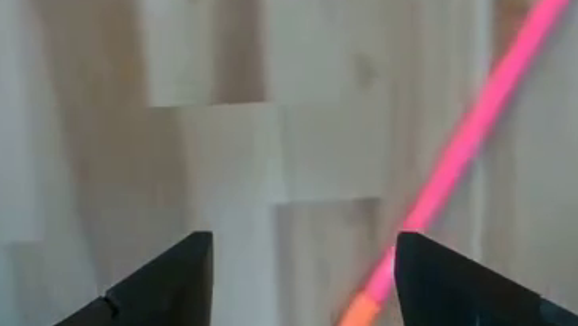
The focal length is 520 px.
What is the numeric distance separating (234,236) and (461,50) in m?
0.116

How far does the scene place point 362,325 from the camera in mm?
218

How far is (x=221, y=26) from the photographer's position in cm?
19.0

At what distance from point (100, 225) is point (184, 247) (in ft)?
0.373

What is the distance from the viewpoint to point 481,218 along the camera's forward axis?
8.63 inches

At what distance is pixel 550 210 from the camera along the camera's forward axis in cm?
22.3

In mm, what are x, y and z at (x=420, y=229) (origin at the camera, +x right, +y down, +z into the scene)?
(54, 28, 215)

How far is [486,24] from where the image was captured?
205mm

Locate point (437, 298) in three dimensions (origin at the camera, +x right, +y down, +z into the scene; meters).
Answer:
(0.025, 0.023, 0.088)

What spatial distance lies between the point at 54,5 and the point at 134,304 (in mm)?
147

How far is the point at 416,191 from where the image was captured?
0.213m

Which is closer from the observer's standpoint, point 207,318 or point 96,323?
point 96,323

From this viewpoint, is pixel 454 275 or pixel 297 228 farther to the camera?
pixel 297 228

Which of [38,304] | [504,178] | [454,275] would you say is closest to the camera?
[454,275]

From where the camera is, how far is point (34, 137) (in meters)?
0.186

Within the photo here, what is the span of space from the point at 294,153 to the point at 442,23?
76 mm

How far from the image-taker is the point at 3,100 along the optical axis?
0.182 metres

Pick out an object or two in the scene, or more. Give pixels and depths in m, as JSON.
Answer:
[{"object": "pink stick", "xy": [472, 139], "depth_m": 0.212}]
